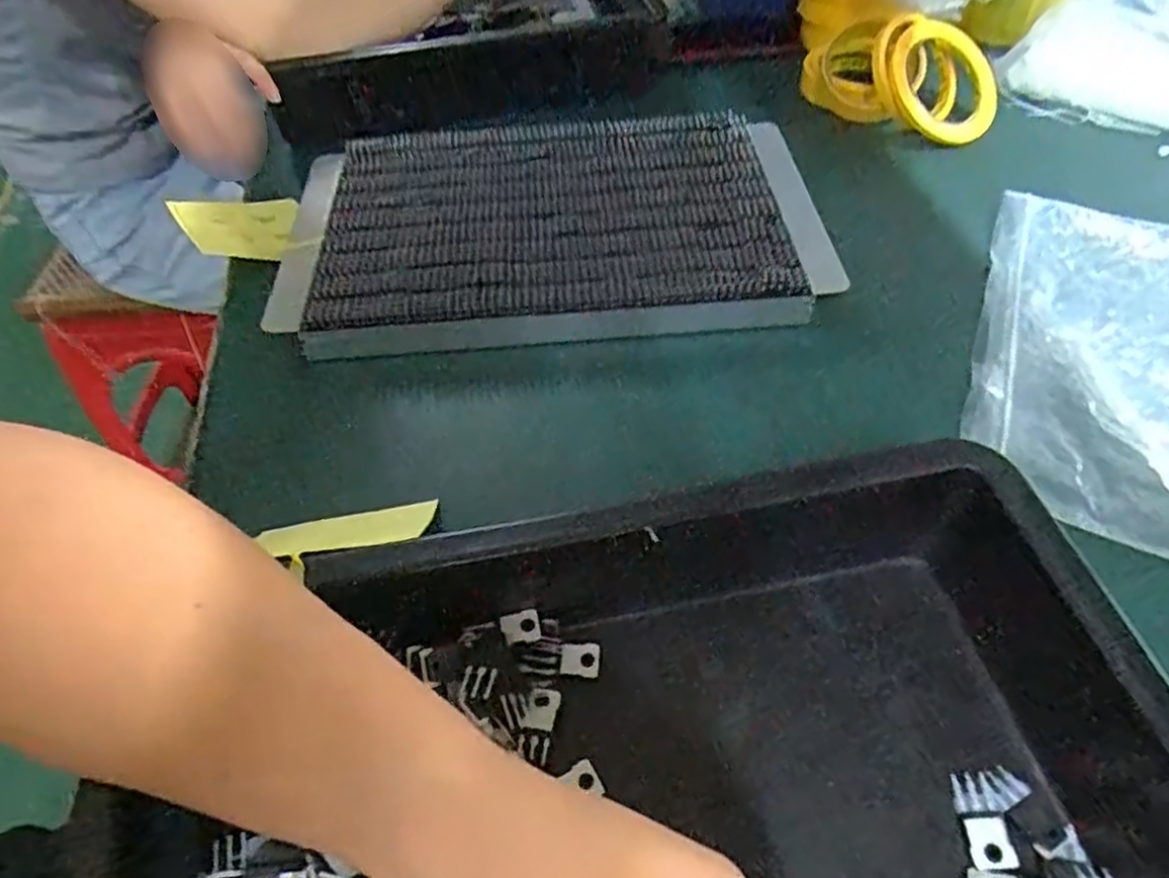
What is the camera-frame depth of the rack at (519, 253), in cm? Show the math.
Opposite edges: (260, 319), (848, 279)
Physical size across the view ≈ 43.1 cm
Size in the image = √((848 - 260)² + (319 - 279)²) = 589 px
Focal length ≈ 710 px
Distance = focal length · physical size / size in the image = 710 · 43.1 / 589 = 52.0 cm
